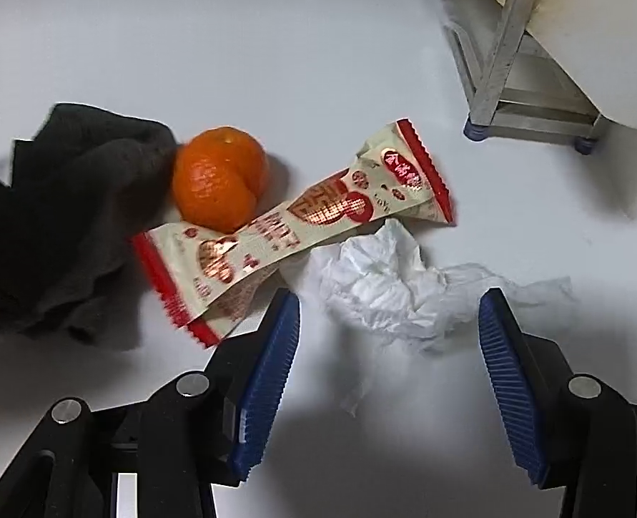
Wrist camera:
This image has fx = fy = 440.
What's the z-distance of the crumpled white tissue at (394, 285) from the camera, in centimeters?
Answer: 14
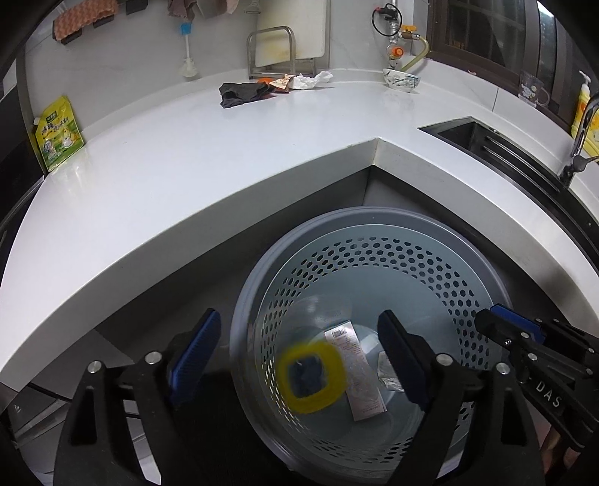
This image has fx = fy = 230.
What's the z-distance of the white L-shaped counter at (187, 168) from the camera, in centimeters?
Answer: 17
